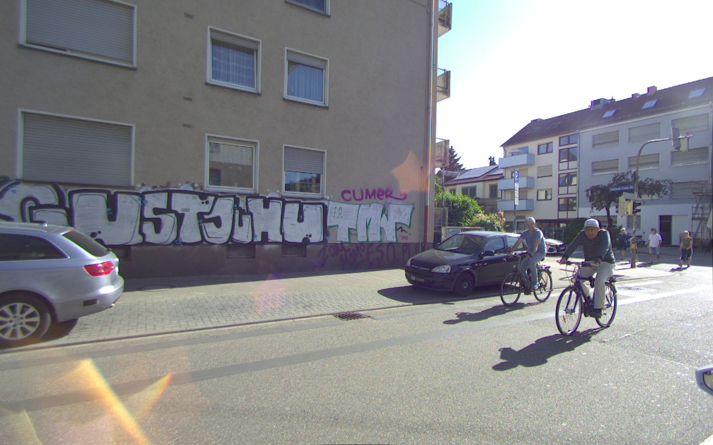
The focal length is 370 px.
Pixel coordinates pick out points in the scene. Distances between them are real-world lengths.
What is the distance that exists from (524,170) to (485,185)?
20.9 feet

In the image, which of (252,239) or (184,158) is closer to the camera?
(184,158)

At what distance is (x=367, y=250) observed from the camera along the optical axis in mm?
12295

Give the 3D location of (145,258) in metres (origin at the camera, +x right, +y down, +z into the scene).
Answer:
(-5.25, 0.79, 9.00)

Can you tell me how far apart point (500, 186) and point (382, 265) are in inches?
1589

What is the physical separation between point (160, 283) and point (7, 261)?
3.87 m

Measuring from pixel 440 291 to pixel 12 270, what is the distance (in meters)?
7.53

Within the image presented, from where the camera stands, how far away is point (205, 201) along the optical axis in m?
9.64

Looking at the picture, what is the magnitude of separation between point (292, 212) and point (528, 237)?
6429mm

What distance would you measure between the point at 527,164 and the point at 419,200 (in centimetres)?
3878

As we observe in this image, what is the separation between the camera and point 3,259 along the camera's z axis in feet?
14.4

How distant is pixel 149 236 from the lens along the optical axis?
902 cm

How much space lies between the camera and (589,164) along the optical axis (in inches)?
1573

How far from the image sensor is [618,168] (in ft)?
122

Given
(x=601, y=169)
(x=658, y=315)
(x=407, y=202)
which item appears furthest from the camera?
(x=601, y=169)

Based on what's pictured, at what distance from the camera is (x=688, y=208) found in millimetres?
32465

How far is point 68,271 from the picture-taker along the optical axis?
4808 mm

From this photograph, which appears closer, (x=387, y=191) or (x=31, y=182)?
(x=31, y=182)

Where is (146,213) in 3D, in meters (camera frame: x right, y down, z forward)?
(-5.21, -0.27, 8.98)

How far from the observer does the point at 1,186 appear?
7.53m

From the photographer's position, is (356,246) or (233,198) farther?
(356,246)

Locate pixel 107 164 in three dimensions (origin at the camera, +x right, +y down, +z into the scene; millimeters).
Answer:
(-5951, -1370, 8632)

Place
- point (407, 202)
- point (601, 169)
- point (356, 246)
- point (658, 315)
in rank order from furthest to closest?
point (601, 169), point (407, 202), point (356, 246), point (658, 315)
